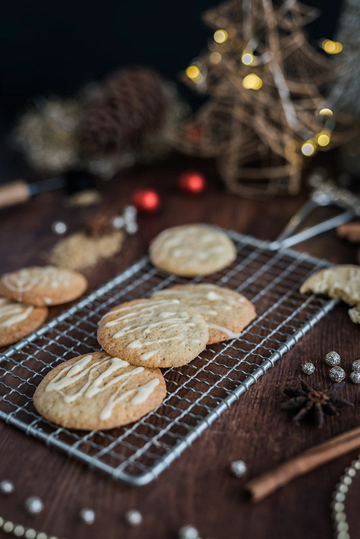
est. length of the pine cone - 8.4 centimetres.
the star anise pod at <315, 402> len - 3.3 centimetres.
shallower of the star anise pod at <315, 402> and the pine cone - The star anise pod.
